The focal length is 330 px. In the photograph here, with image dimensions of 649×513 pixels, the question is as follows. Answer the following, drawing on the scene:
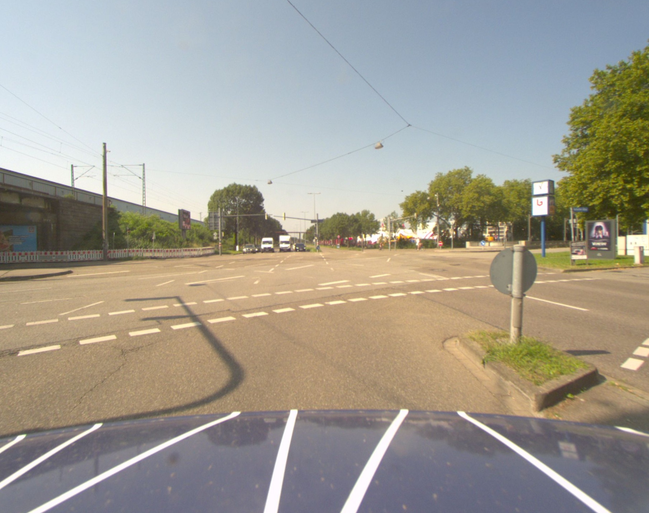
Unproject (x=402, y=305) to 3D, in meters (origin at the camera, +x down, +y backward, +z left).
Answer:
(1.22, -8.46, -1.91)

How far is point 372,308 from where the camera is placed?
8.07 meters

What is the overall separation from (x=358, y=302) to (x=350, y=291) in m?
1.85

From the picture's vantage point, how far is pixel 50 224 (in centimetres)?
2841

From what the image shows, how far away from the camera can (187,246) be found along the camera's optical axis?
41514 mm

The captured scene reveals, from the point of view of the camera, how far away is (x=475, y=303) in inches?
350

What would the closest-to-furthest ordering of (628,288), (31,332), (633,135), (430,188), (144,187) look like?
1. (31,332)
2. (628,288)
3. (633,135)
4. (144,187)
5. (430,188)

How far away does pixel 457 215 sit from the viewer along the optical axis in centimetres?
7504

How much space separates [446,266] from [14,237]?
35.5m

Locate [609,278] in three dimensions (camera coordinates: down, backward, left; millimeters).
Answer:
(868, -14244, -11272)

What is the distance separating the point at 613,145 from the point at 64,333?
3594 cm

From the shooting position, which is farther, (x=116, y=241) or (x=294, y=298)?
(x=116, y=241)

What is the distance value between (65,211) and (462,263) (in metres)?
35.9

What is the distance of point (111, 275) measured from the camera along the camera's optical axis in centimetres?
1580

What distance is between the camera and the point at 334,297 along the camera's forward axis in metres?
9.43

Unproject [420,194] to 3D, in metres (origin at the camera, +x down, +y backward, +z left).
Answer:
(-13.24, -71.03, -19.93)

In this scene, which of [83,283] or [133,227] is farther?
[133,227]

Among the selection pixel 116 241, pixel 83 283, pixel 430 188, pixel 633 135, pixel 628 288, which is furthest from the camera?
pixel 430 188

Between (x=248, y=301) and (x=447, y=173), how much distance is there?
243 ft

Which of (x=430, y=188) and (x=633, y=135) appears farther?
(x=430, y=188)

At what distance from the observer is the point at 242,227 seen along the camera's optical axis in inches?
2601

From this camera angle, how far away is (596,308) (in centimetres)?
852

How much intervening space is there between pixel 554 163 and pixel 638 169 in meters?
8.61
